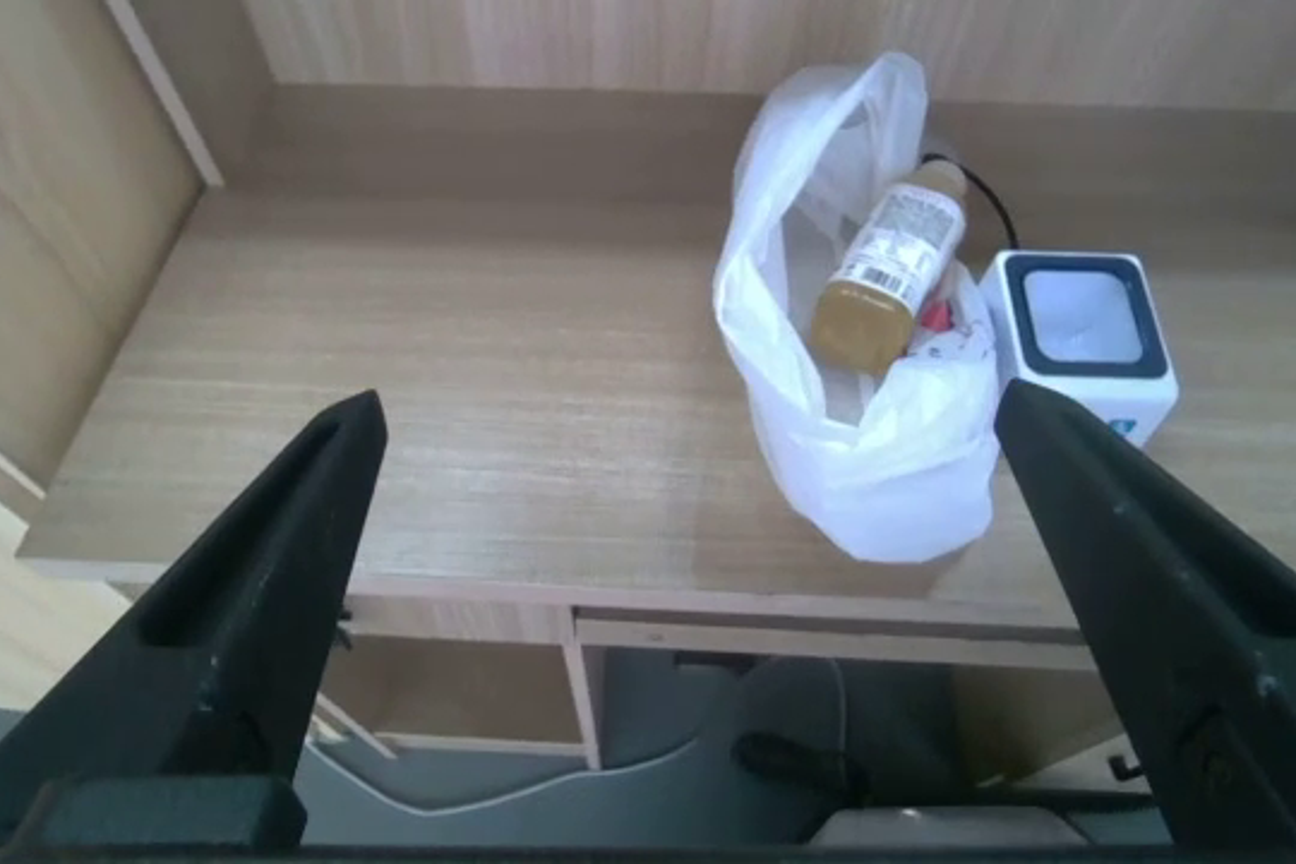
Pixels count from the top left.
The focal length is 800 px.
so where's the bottle relative to the camera? x, y, z please, in cm, axes x right, y down, z forward. [15.0, -9.0, 43.1]
